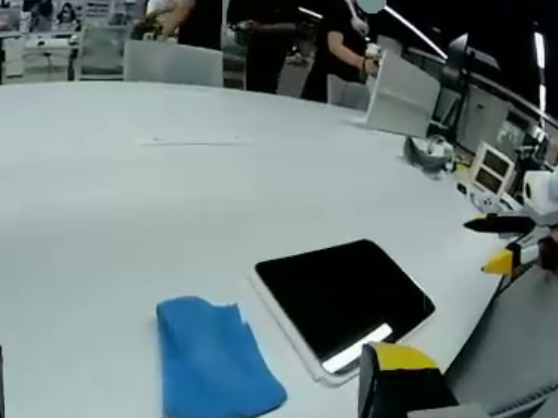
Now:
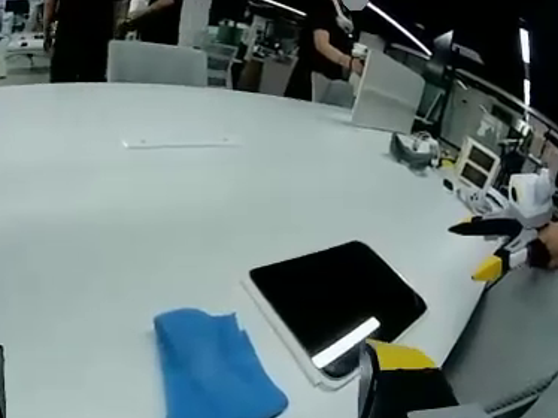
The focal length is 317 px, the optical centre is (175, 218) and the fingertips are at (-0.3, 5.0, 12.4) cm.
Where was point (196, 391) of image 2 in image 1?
[195, 381]
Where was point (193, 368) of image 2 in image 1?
[193, 357]
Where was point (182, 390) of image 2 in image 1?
[181, 379]
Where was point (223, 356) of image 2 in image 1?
[223, 346]
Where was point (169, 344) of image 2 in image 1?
[169, 332]
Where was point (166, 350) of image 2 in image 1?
[166, 338]
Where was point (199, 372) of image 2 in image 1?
[199, 361]
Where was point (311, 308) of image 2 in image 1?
[316, 304]
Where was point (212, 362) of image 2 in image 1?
[213, 351]
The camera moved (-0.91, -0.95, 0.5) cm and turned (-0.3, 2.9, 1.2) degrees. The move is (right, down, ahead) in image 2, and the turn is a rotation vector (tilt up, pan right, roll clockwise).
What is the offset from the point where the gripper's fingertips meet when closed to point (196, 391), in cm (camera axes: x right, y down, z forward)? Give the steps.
Same point in image 1: (195, 381)
Lens distortion: large, but it has little effect on this depth
Corrected for the turn = (195, 381) rotated by (0.3, -2.9, -1.2) degrees = (182, 378)
Disparity in x = 182 − 196 = -14 px
Pixels from centre = 182 − 175 = 7 px
Depth = (focal length × move right − pixels from centre × move ahead) ÷ disparity = (317 × (-0.91) − 7 × 0.5) ÷ (-14) = (-288.47 − 3.5) ÷ (-14) = -291.97 ÷ (-14) = 20.9 cm
Right of the camera ≈ 1.6 cm
Down from the camera ≈ 12.9 cm
From the fingertips = (right, down, depth) − fingertips = (1.6, 12.9, 20.9) − (-0.3, 5.0, 12.4) = (1.9, 7.9, 8.5) cm
Between the fingers? no
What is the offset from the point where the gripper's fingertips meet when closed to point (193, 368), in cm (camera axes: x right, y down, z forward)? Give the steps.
Same point in image 1: (193, 357)
Lens distortion: large, but it has little effect on this depth
Corrected for the turn = (193, 357) rotated by (0.3, -2.9, -1.2) degrees = (180, 355)
Disparity in x = 180 − 193 = -13 px
Pixels from centre = 180 − 175 = 5 px
Depth = (focal length × move right − pixels from centre × move ahead) ÷ disparity = (317 × (-0.91) − 5 × 0.5) ÷ (-13) = (-288.47 − 2.5) ÷ (-13) = -290.97 ÷ (-13) = 22.4 cm
Right of the camera ≈ 1.4 cm
Down from the camera ≈ 11.6 cm
From the fingertips = (right, down, depth) − fingertips = (1.4, 11.6, 22.4) − (-0.3, 5.0, 12.4) = (1.7, 6.6, 10.0) cm
Between the fingers? no
